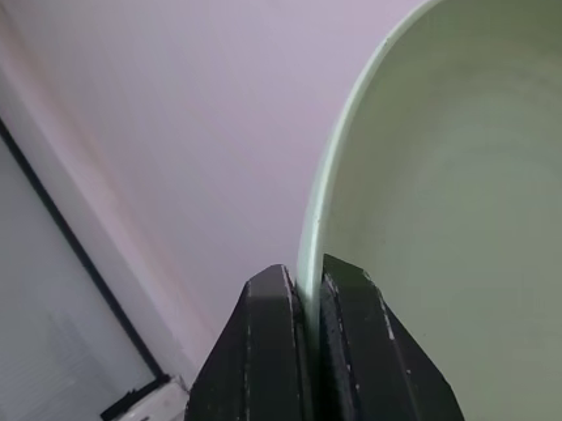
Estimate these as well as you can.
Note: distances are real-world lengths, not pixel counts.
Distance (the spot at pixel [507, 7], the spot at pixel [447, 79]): 1 in
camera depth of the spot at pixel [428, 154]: 5 in
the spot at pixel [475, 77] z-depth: 6 in
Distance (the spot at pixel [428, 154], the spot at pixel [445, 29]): 1 in
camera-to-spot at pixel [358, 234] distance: 5 in
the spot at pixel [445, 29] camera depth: 5 in
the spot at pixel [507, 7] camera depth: 5 in
